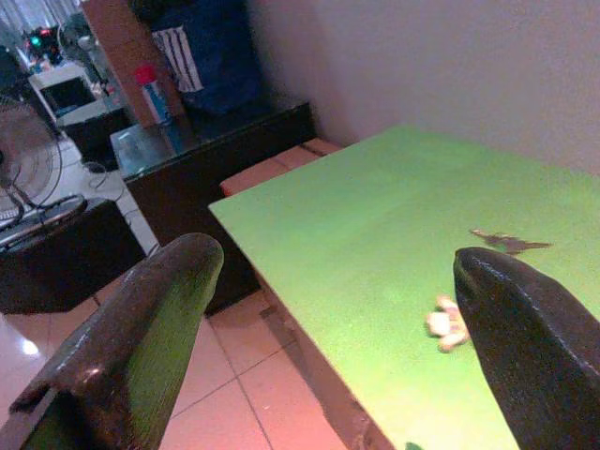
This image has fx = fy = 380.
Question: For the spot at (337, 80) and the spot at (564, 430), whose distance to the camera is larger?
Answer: The spot at (337, 80)

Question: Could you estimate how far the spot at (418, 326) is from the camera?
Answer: 38.2 centimeters

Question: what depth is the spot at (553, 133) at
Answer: 53.0 centimeters

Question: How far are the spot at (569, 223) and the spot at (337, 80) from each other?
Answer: 60.2 centimeters

